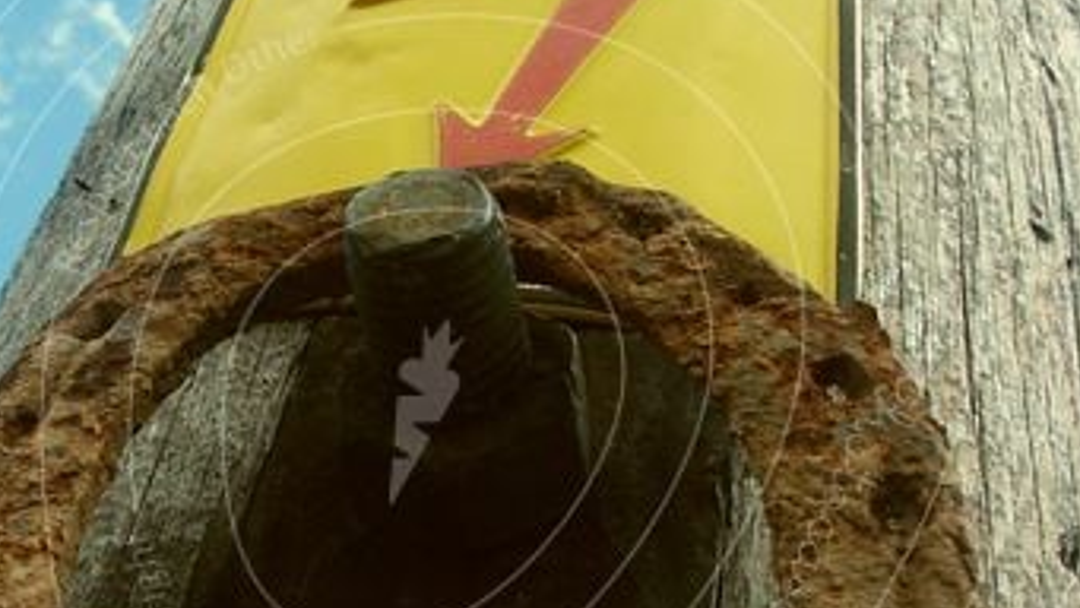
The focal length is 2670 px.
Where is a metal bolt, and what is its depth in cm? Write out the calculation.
Location: (438, 280)
Endpoints: (387, 175), (501, 400)
Size in pixels = √((501 − 387)² + (400 − 175)²) = 252 px
Actual size ≈ 3.4 cm
Depth = focal length × actual size ÷ size in pixels = 2670 × 3.4 ÷ 252 = 36.0 cm
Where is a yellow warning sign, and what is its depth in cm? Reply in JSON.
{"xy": [546, 1], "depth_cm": 45.9}
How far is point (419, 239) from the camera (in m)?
0.351
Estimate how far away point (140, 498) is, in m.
0.406
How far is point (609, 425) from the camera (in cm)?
39.0
